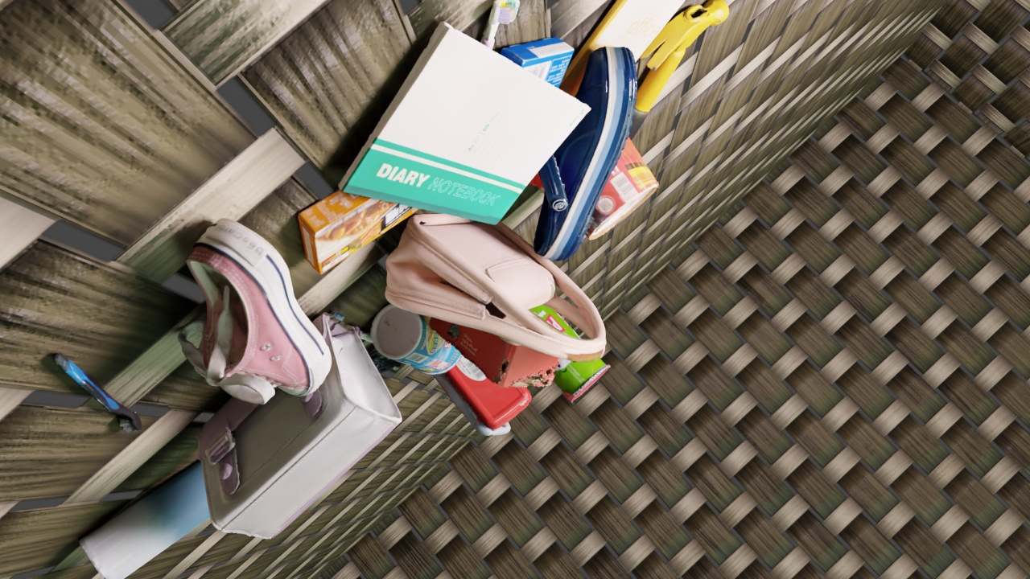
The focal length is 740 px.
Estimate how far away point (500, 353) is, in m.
0.827
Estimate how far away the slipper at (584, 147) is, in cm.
78.1
